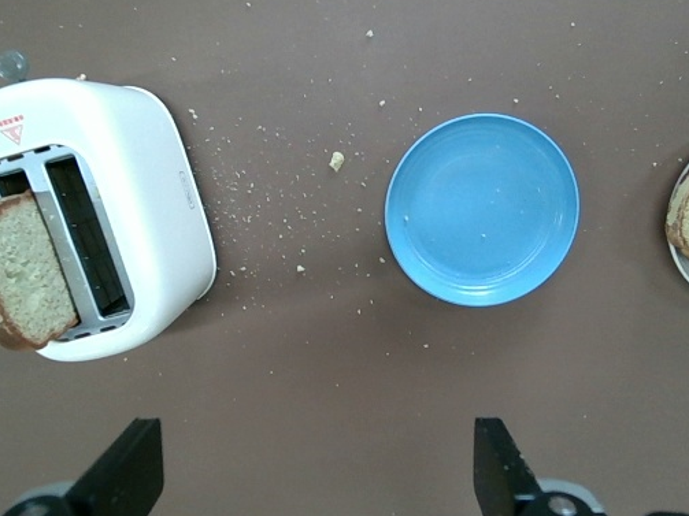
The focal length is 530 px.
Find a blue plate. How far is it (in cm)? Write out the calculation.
Pixel: (481, 199)
Endpoints: (385, 210), (578, 210)
Size in pixels = 578 − 385 = 193 px
Physical size ≈ 19.7 cm
Distance from the camera = focal length × physical size ÷ size in pixels = 530 × 19.7 ÷ 193 = 54.1 cm
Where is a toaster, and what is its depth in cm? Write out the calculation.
Pixel: (95, 148)
Endpoints: (42, 80), (132, 348)
Size in pixels = √((132 − 42)² + (348 − 80)²) = 283 px
Physical size ≈ 21.5 cm
Distance from the camera = focal length × physical size ÷ size in pixels = 530 × 21.5 ÷ 283 = 40.3 cm
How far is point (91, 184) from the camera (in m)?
0.40
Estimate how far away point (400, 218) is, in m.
0.55
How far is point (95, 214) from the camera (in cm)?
42.6
